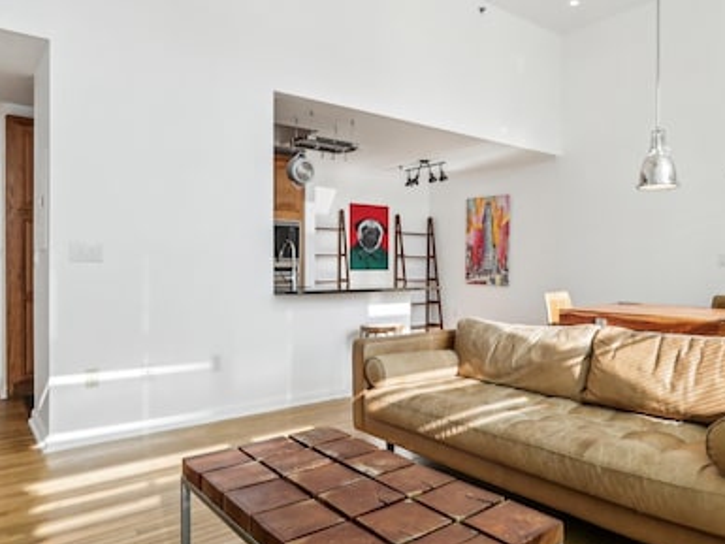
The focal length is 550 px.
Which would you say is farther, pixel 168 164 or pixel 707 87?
pixel 707 87

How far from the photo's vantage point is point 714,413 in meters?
2.04

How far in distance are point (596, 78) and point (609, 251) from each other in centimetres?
195

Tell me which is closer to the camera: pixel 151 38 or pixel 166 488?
pixel 166 488

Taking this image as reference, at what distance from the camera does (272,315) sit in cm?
440

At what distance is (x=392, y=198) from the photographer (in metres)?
8.08

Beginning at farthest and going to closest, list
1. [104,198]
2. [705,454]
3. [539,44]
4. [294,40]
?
[539,44] > [294,40] > [104,198] > [705,454]

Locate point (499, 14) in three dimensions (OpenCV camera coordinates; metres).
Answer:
(1.46, -2.71, 5.73)

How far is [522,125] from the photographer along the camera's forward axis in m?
5.94

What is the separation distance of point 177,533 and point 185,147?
2532 millimetres

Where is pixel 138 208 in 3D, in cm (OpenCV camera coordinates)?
(-142, -41, 383)

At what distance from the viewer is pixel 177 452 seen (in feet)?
11.3

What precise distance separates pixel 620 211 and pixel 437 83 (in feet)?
7.81

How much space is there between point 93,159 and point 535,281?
16.1 ft

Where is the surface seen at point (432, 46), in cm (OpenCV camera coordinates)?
(67, -212, 519)

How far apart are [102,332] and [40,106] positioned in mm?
1523

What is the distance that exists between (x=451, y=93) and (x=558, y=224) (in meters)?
2.15

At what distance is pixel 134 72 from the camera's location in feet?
12.5

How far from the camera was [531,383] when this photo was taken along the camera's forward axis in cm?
273

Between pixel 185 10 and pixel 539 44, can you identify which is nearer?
pixel 185 10

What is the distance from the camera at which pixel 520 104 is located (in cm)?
592

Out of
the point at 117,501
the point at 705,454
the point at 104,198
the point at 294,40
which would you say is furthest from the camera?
the point at 294,40

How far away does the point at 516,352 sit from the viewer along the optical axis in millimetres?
2855
